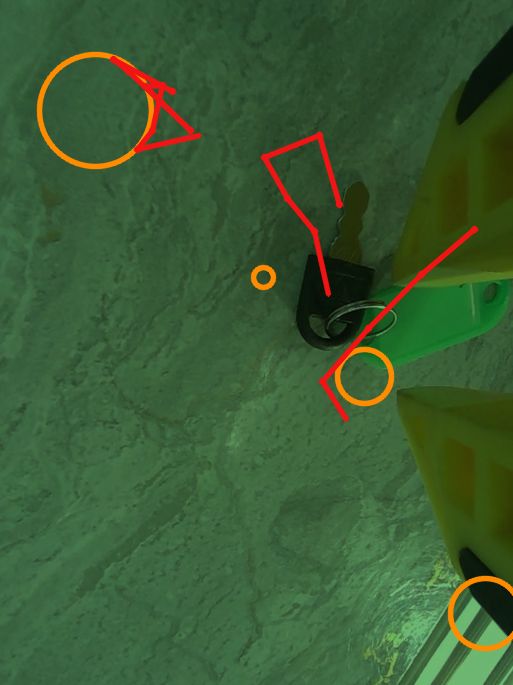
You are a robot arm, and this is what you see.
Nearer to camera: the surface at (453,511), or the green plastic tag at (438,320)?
Of the surface at (453,511) and the green plastic tag at (438,320), the lower depth value goes to the surface at (453,511).
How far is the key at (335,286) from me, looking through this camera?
The key at (335,286) has a depth from the camera of 4.0 in.
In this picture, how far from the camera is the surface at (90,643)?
In camera coordinates, the surface at (90,643) has a depth of 4.8 in.
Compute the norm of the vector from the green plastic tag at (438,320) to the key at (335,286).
Taking depth into account, the green plastic tag at (438,320) and the key at (335,286) are 1.3 in apart.
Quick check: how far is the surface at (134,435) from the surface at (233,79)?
A straight line from the surface at (134,435) to the surface at (233,79) would be 3.3 in long.
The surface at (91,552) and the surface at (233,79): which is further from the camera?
Of the two, the surface at (91,552) and the surface at (233,79), the farther is the surface at (91,552).
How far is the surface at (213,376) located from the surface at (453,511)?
The actual distance between the surface at (213,376) and the surface at (453,511) is close to 2.4 in.
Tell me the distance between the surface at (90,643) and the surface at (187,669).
distance from the surface at (90,643) to the surface at (187,669) is roughly 1.3 in
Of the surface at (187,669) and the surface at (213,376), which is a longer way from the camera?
Looking at the surface at (187,669) and the surface at (213,376), the one further back is the surface at (187,669).
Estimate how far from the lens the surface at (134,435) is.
Relative to the camera, the surface at (134,435) sits at a depth of 4.1 in.
